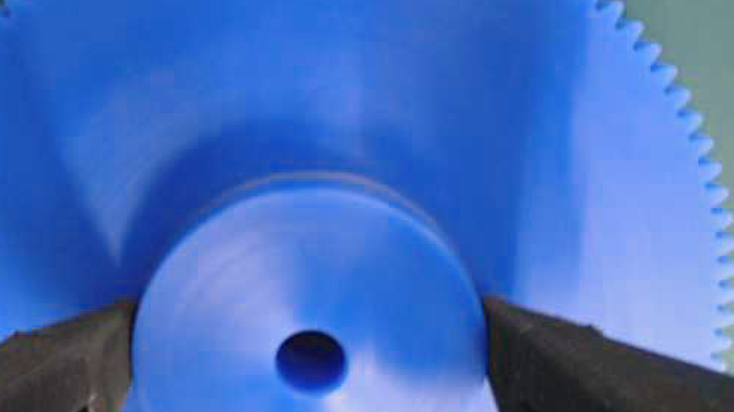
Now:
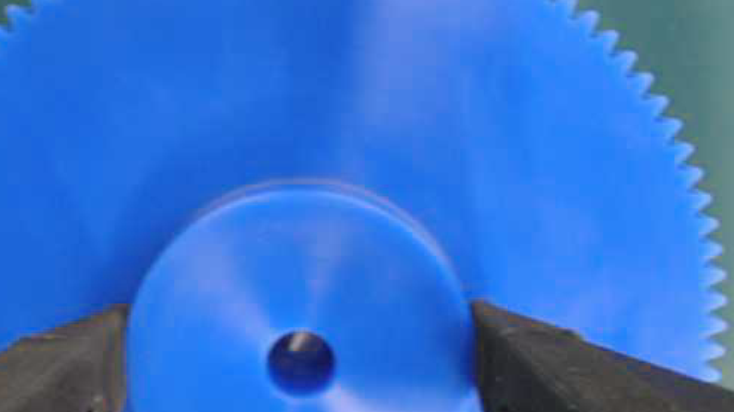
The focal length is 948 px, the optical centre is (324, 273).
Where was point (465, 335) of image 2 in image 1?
moved
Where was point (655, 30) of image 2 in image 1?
out of view
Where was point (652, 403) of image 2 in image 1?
on the gripper
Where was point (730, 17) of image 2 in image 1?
out of view
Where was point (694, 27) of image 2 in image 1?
out of view
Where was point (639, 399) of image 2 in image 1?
on the gripper
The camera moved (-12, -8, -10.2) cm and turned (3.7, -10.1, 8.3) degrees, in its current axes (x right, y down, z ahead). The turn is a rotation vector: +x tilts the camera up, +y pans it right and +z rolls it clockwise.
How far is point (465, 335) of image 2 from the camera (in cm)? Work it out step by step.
Match in image 1: it moved, so can't triangulate
Estimated depth ~ 16.2 cm
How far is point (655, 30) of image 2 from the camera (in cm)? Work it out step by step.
Match in image 1: out of view, so can't triangulate
Estimated depth ~ 25.0 cm
